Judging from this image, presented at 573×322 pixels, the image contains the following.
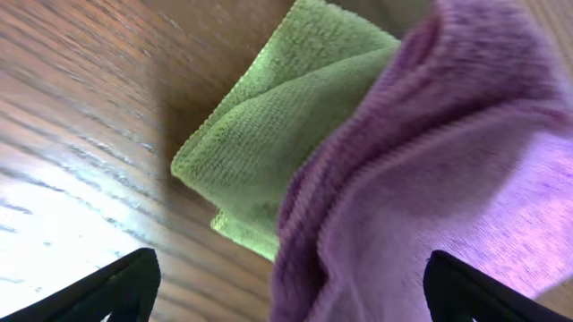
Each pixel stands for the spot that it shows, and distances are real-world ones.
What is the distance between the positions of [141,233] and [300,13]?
0.399 ft

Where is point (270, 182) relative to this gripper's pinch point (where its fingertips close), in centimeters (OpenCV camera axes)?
(-0.6, -2.6, 1.9)

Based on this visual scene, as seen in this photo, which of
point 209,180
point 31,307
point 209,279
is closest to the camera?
point 31,307

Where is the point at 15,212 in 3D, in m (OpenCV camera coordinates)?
(-0.113, 0.021, 0.119)

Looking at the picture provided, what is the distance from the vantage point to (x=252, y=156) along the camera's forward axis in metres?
0.111

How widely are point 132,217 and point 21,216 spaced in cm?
4.2

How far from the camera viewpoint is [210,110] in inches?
5.41

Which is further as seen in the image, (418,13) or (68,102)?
(418,13)

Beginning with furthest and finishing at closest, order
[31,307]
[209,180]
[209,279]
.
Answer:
[209,279] → [209,180] → [31,307]

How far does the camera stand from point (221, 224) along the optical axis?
5.04 inches

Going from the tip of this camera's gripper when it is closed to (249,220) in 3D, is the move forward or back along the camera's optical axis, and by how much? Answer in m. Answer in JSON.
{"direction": "forward", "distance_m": 0.026}

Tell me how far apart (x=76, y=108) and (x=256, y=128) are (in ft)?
0.254

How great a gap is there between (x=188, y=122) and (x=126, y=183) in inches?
1.55

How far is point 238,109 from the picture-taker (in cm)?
11.1

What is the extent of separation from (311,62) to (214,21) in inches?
1.97

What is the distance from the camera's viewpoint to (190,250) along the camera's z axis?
14.6 cm

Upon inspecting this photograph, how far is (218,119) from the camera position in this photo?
0.111 metres

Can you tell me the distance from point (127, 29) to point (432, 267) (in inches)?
5.80

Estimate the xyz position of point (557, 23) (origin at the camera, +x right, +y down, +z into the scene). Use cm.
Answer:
(19.0, -9.8, 20.4)

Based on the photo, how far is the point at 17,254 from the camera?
122mm

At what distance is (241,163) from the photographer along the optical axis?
110mm

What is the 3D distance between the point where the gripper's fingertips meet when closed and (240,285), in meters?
0.076

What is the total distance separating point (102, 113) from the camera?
0.405 ft

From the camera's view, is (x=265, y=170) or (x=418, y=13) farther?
(x=418, y=13)

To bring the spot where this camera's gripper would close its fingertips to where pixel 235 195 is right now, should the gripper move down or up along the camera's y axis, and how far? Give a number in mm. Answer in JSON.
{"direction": "up", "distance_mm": 21}

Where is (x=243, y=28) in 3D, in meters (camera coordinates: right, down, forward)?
(-0.021, -0.063, 0.136)
